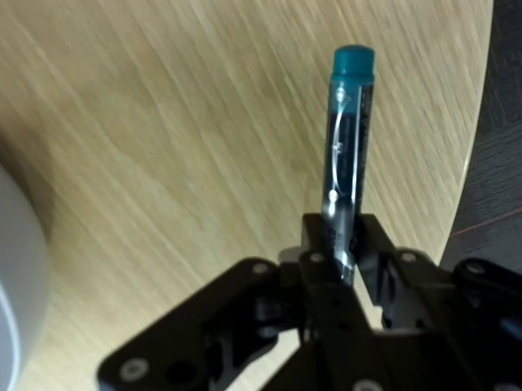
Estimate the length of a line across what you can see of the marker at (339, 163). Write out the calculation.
True span ≈ 1.4 cm
Edges: (325, 162), (364, 166)
Span in the image = √((364 − 325)² + (166 − 162)²) = 39 px
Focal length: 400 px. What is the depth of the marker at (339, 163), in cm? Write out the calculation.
Distance = focal length × true span / span in the image = 400 × 1.4 / 39 = 14.4 cm
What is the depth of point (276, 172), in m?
0.187
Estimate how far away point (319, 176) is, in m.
0.187
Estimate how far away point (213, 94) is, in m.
0.173
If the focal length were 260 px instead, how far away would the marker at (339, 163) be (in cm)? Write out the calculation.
Distance = focal length × true span / span in the image = 260 × 1.4 / 39 = 9.3 cm
